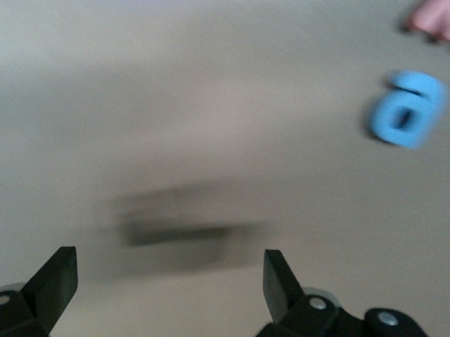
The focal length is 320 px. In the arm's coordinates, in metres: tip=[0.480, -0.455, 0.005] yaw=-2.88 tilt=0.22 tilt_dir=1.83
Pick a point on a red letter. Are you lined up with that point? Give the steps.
Red letter: at (431, 15)
Spot straight below the gripper: (172, 247)
Error right in the image ~ 0.117 m
Error up in the image ~ 0.119 m
Image right, in the arm's axes = (cos(yaw), sin(yaw)) = (cos(-2.88), sin(-2.88)) = (-0.966, -0.259)
Image up, in the arm's axes = (-sin(yaw), cos(yaw)) = (0.259, -0.966)
Move = error right * image right + error up * image up = 0.117 * (-0.966, -0.259) + 0.119 * (0.259, -0.966) = (-0.082, -0.145) m
Target = tip + move = (0.480, -0.455) + (-0.082, -0.145) = (0.398, -0.600) m
Distance to move = sqrt((-0.082)**2 + (-0.145)**2) = 0.167 m
Lined up (within 0.02 m)? 0.167 >= 0.02, so no
